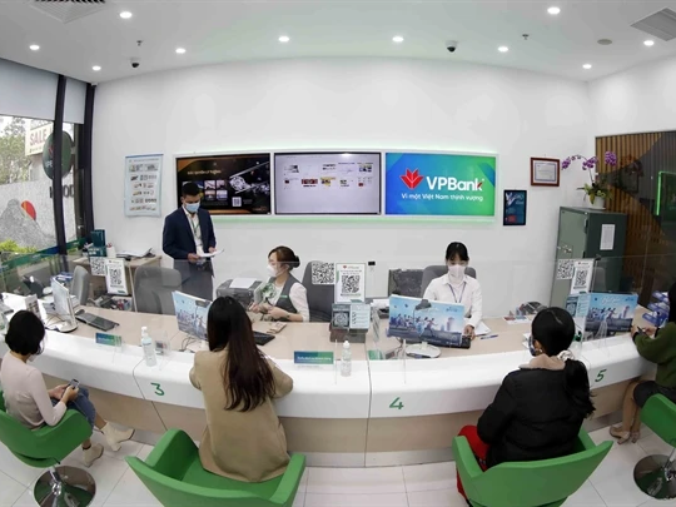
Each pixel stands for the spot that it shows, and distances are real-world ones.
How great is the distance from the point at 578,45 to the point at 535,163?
4.78 ft

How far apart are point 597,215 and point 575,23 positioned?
223 cm

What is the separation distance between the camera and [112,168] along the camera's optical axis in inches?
210

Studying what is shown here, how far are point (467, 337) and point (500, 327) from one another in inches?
15.8

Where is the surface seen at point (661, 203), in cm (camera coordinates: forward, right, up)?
(430, 366, 57)

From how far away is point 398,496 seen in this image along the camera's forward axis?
6.99 feet

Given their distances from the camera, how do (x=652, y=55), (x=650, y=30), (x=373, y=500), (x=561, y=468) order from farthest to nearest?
(x=652, y=55) > (x=650, y=30) > (x=373, y=500) > (x=561, y=468)

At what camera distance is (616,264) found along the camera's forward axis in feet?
8.51

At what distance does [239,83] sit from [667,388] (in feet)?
15.9

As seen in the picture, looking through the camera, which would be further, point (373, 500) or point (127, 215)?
point (127, 215)

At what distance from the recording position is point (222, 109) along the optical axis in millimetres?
4788

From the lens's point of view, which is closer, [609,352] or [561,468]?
[561,468]

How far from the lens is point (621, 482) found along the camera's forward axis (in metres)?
2.19

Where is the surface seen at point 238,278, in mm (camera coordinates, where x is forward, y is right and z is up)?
(2830, -708, -179)

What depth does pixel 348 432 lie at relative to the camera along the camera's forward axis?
2.17 meters

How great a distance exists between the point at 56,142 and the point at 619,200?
23.4 feet

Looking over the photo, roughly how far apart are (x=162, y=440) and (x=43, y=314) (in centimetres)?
184

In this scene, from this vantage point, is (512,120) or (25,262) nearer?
(25,262)

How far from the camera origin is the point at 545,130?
4.93 m

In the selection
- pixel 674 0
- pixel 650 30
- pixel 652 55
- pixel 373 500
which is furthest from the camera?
pixel 652 55

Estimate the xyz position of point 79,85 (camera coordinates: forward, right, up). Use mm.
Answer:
(5235, -3361, 2186)

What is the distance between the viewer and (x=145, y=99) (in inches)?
199

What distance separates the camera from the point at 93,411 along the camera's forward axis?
2.24m
